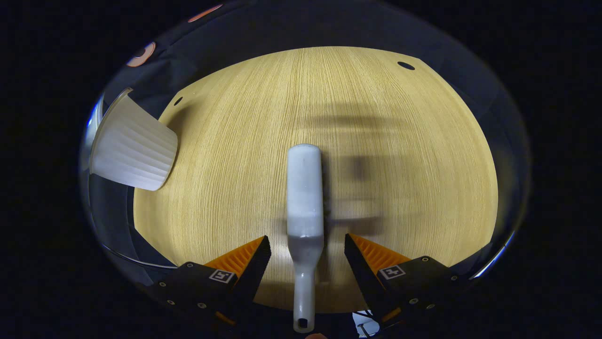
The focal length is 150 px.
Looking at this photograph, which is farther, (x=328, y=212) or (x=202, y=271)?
(x=328, y=212)

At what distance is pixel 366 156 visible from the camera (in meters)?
0.169

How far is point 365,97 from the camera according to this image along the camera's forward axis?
197 millimetres

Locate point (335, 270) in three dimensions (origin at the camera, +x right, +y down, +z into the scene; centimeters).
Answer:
(3.8, 12.6, 13.4)

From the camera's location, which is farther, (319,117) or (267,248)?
(319,117)

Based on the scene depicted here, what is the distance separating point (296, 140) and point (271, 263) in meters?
0.180

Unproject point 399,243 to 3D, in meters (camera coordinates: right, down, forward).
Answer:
(0.113, 0.093, 0.130)

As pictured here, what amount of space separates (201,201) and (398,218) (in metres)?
0.269

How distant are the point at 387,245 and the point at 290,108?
0.815ft

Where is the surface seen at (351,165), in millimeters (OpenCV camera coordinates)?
(57, -10, 169)

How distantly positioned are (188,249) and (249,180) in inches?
7.32

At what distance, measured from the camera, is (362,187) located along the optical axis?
0.520 ft

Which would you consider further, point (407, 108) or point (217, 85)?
point (217, 85)

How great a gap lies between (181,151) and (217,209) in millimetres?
174

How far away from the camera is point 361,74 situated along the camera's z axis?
218 mm

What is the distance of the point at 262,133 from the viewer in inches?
8.10

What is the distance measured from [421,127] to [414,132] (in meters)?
0.023

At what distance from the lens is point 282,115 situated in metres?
0.210

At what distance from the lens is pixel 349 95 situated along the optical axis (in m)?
0.203

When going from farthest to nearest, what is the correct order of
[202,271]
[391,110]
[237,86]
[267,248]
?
[237,86]
[391,110]
[267,248]
[202,271]

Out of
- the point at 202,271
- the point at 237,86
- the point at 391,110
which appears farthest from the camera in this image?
the point at 237,86

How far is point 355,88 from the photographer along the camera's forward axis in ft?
0.677

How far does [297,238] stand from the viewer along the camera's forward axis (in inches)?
4.86
